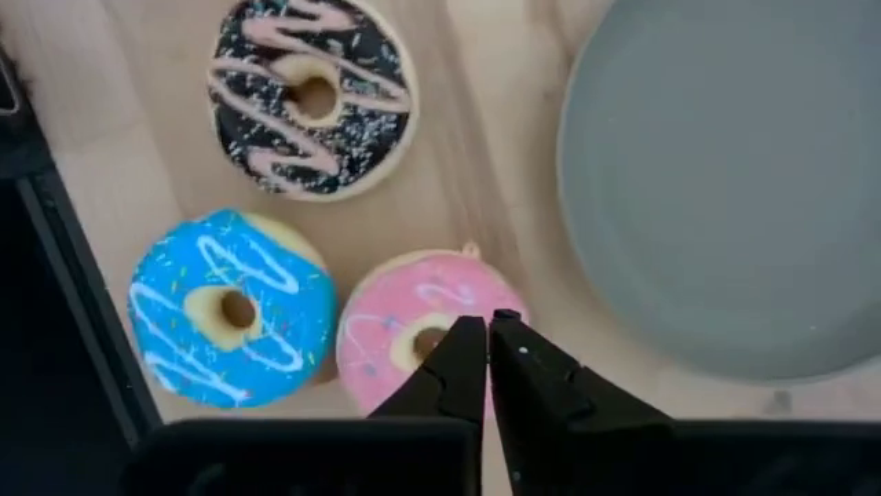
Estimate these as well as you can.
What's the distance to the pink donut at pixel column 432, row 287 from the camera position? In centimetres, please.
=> Approximately 18.3 centimetres.
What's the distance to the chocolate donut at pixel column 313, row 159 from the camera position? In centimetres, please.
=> Approximately 17.0 centimetres.
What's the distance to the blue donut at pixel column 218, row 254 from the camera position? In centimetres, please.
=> Approximately 17.4 centimetres.
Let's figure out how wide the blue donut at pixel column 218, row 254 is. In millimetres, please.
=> 81 millimetres, roughly.
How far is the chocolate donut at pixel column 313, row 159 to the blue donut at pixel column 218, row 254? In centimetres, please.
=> Roughly 5.3 centimetres in a straight line.
